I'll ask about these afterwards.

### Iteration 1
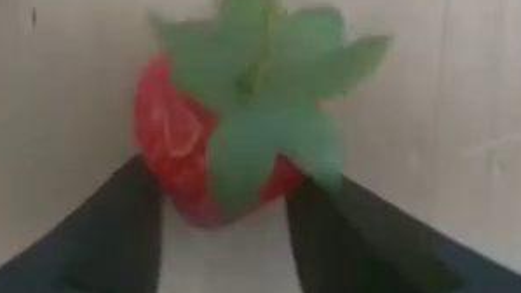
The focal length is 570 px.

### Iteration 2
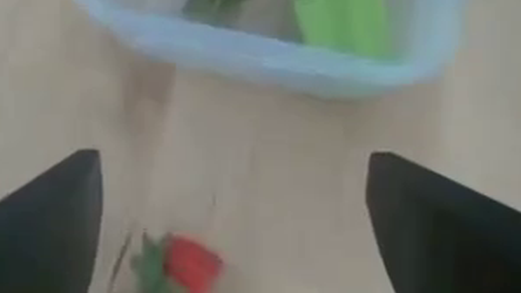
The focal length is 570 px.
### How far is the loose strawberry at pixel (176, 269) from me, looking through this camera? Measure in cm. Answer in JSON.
{"answer_cm": 26.8}

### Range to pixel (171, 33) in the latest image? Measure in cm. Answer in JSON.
{"answer_cm": 24.1}

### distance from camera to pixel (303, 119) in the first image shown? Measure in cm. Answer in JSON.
{"answer_cm": 9.4}

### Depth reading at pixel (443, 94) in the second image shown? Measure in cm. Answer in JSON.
{"answer_cm": 32.4}

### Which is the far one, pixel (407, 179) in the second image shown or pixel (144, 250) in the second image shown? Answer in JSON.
{"answer": "pixel (144, 250) in the second image shown"}

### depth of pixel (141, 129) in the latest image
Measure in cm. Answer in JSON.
{"answer_cm": 29.3}

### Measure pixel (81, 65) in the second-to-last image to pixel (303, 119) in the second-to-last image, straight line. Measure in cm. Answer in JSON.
{"answer_cm": 4.4}

